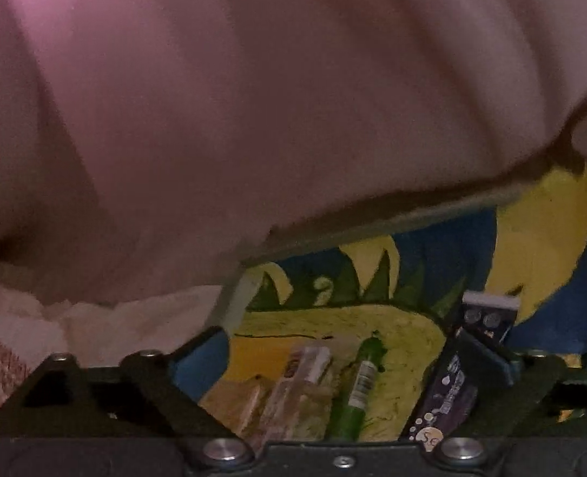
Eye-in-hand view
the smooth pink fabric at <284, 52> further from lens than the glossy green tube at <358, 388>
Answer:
Yes
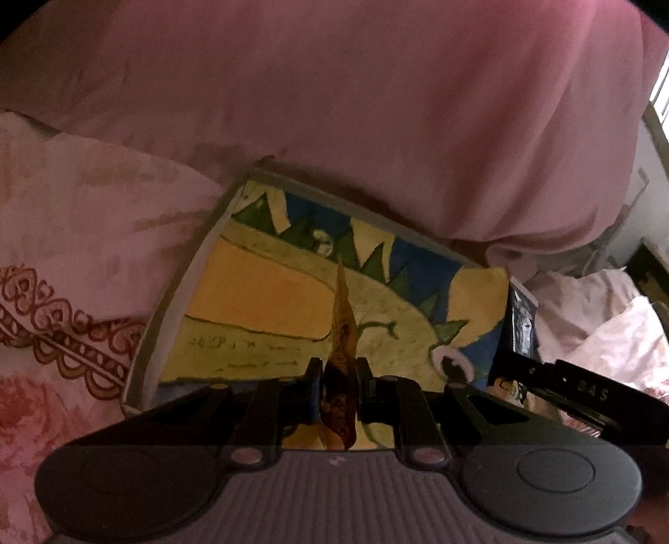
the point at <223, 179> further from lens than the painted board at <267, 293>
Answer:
Yes
